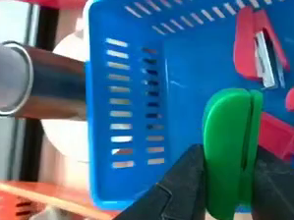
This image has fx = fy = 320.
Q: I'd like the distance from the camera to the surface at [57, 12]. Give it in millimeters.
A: The depth is 284 mm.
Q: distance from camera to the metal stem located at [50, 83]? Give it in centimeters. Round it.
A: That's 18 cm.
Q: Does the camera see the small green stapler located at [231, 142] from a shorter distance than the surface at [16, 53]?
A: Yes
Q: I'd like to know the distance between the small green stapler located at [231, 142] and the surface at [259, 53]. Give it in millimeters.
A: Estimated: 90 mm.
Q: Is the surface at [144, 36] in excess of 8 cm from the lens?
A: Yes
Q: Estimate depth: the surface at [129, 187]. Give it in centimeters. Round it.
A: Roughly 17 cm.
